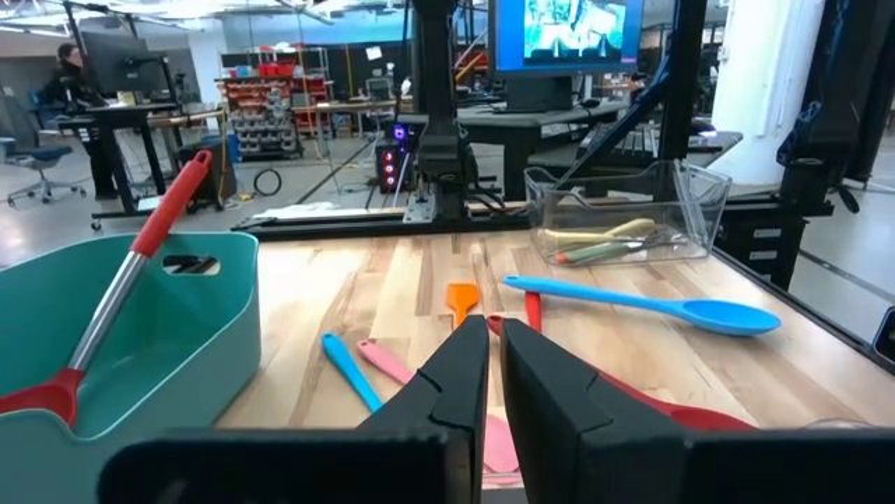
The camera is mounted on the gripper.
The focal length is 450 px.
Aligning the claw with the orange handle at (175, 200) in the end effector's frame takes 26.3cm left and 3.8cm down.
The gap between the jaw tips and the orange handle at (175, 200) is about 40.4cm.
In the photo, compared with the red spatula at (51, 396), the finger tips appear higher.
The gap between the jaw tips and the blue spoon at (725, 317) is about 44.8cm.
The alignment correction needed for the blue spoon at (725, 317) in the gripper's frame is 27.1cm right and 16.2cm down.
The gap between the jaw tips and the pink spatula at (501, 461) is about 25.0cm.
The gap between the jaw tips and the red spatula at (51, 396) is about 40.9cm.
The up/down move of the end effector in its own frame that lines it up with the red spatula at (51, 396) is 16.6cm down.
